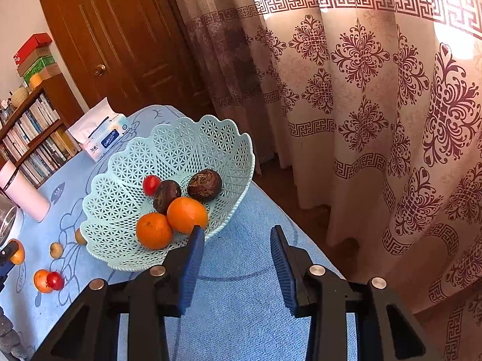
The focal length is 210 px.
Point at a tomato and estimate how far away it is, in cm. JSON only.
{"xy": [151, 185], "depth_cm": 25.2}
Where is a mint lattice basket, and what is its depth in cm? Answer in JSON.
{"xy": [176, 147], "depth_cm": 29.1}
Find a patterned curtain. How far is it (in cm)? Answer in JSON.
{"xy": [391, 109], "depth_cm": 33.7}
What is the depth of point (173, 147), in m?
0.292
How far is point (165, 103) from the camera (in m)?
1.228
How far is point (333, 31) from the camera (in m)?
0.263
